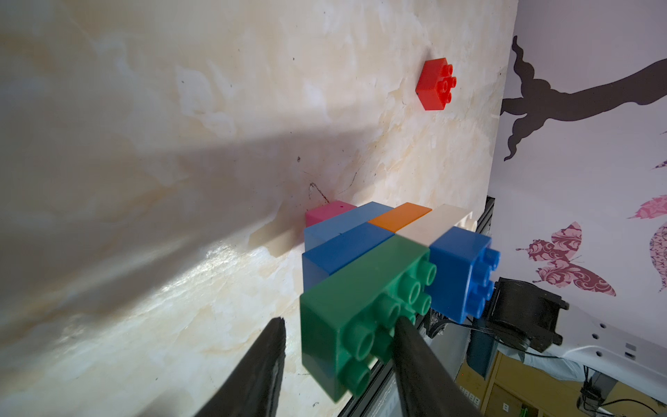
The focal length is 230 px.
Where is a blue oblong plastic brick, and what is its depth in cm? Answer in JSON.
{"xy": [339, 251], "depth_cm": 11.0}
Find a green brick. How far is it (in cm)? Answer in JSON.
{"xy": [353, 306], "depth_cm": 7.9}
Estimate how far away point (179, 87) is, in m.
0.090
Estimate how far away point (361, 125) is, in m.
0.174
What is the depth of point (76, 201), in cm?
7.6
